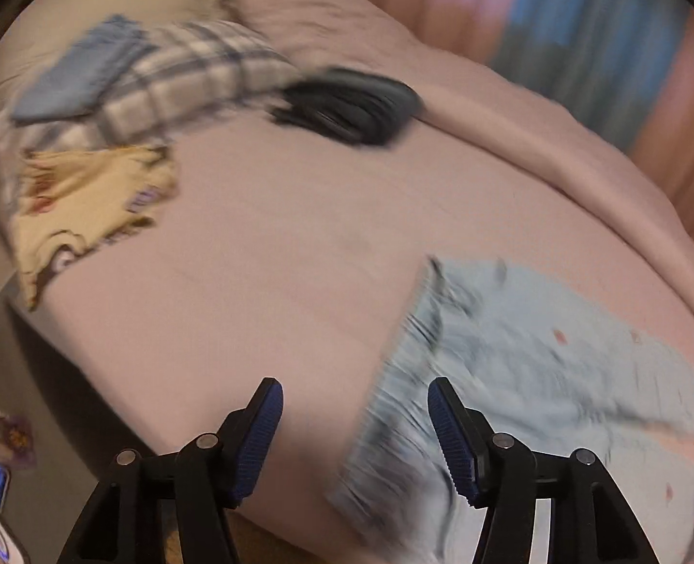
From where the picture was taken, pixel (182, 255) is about 202 millimetres away.
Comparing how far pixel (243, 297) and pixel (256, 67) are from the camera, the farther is pixel (256, 67).
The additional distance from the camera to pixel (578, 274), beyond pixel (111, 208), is 104 millimetres.
